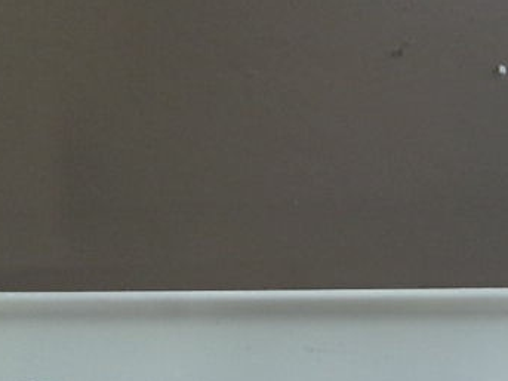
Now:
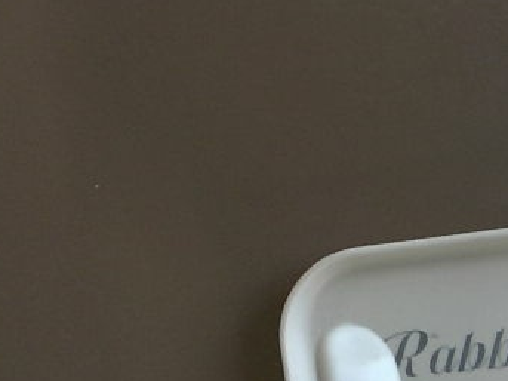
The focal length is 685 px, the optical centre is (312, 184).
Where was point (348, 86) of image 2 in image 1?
[10, 122]
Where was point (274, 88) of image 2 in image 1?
out of view
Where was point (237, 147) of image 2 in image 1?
out of view
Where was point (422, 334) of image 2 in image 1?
out of view
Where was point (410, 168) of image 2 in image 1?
[60, 215]
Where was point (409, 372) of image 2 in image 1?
out of view
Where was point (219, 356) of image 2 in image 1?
out of view
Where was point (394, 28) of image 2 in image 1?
[63, 69]
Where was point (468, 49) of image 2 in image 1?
[133, 101]
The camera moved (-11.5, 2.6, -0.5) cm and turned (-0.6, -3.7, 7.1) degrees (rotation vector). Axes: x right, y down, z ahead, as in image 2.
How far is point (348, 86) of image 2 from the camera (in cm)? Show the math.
Match in image 1: (10, 122)
Lens distortion: small
Corrected for the turn = (10, 122) rotated by (0.6, 3.7, -7.1) degrees = (56, 151)
Parallax in x = 56 - 348 = -292 px
Pixels from centre = 56 - 312 = -256 px
Depth = (focal length × move right - pixels from centre × move ahead) / parallax = (685 × (-11.5) - (-256) × (-0.5)) / (-292) = (-7877.5 - 128) / (-292) = -8005.5 / (-292) = 27.4 cm
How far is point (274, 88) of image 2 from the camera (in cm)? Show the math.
Match in image 1: out of view, so can't triangulate
Depth ≈ 27.8 cm
